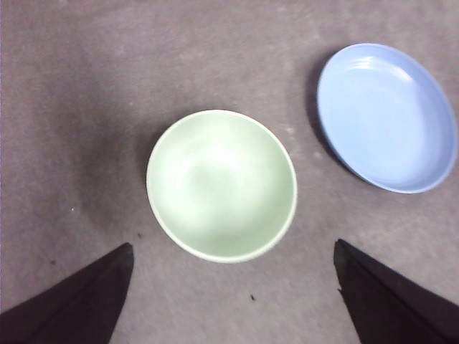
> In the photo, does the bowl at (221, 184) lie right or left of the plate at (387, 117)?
Left
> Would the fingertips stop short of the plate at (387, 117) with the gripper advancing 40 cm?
No
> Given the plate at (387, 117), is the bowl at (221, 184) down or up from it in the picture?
Down
